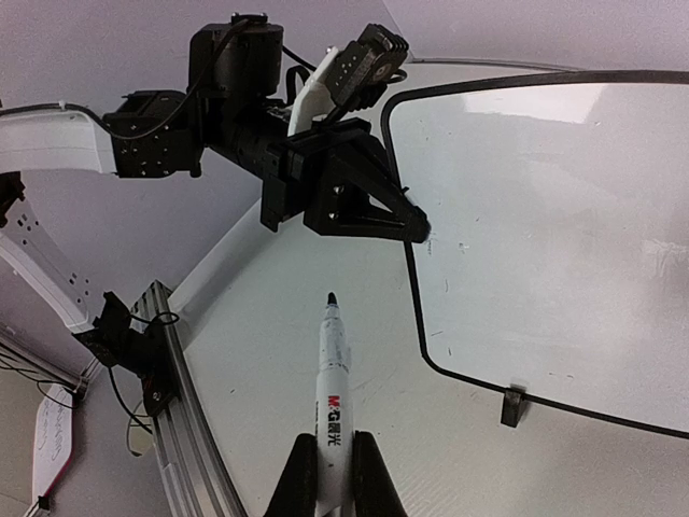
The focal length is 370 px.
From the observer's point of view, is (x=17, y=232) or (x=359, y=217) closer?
(x=359, y=217)

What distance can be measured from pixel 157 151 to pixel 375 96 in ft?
0.600

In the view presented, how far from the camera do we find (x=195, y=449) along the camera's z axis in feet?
1.308

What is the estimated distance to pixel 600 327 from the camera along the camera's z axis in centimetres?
17.7

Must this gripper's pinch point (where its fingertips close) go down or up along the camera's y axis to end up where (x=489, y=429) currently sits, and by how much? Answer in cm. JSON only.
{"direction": "down", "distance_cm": 8.2}

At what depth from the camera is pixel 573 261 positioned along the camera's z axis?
174 millimetres

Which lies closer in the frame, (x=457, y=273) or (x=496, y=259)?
(x=496, y=259)

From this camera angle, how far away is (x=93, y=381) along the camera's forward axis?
66.2 centimetres

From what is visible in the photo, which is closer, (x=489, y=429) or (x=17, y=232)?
(x=489, y=429)

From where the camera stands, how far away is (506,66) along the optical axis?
1.725 ft

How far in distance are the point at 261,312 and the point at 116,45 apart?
1.689 ft

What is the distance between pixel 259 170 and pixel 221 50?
0.327 feet

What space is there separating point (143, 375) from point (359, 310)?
37.5cm

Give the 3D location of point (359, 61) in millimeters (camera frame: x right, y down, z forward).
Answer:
(13, -116, 197)

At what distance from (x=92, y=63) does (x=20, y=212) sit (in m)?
0.311

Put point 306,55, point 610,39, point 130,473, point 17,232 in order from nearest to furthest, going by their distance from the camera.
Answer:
point 17,232 → point 610,39 → point 130,473 → point 306,55

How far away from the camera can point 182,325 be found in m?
0.596

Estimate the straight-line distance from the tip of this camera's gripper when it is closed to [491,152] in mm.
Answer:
160

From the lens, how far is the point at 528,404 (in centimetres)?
24.7

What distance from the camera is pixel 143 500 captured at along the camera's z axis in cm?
38.8

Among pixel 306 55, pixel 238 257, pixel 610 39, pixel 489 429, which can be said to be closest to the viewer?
pixel 489 429

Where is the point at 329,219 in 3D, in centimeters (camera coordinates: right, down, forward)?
(-0.5, -2.9, 25.9)

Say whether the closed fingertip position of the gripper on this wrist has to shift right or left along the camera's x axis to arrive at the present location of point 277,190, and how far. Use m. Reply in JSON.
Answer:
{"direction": "left", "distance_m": 0.041}

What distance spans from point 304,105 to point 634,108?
0.192 meters

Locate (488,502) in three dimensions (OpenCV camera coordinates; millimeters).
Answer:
(112, 180, 219)

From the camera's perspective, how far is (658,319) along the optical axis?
14.5 cm

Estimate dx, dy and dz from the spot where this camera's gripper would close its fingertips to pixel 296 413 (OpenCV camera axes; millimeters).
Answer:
(-44, 109, 272)
